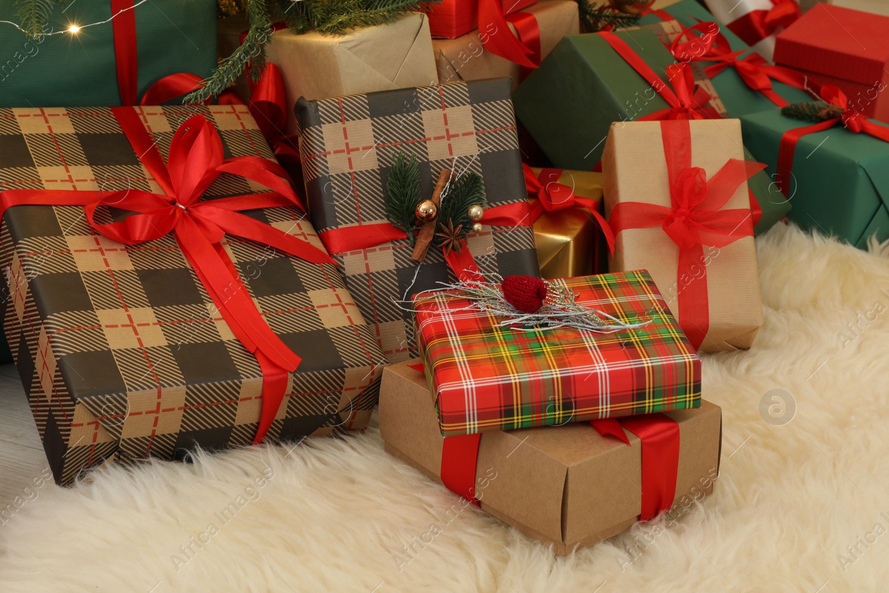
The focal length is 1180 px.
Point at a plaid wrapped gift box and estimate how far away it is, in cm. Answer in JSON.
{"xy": [558, 361], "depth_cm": 94.6}
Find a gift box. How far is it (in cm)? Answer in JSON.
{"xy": [555, 465], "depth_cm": 90.3}
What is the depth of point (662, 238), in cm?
119.6
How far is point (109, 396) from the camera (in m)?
0.964
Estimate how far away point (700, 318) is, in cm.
117.1
